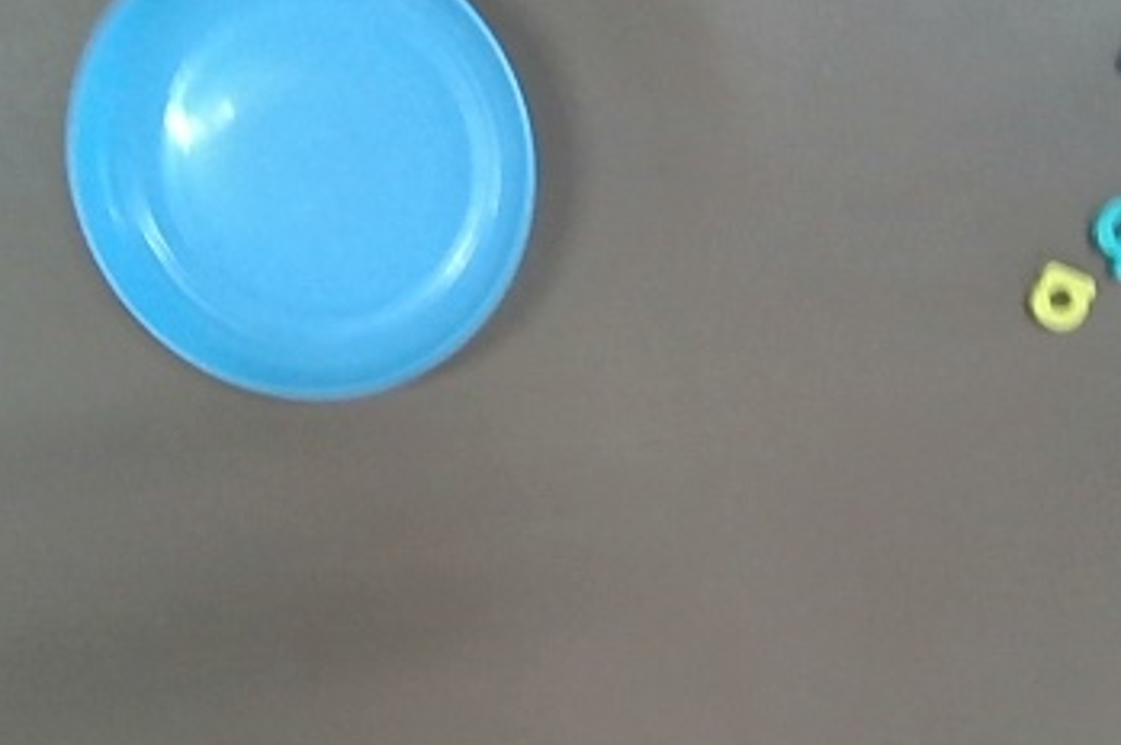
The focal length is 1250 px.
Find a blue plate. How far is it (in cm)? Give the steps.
Position in the image: (300, 155)
Opposite edges: (65, 158), (534, 158)
Span in pixels = 534 - 65 = 469 px
Physical span ~ 19.7 cm
Distance from the camera = focal length * physical span / span in pixels = 1250 * 19.7 / 469 = 52.5 cm
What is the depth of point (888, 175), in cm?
54.5
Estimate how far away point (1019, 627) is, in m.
0.597
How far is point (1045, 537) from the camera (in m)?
0.585
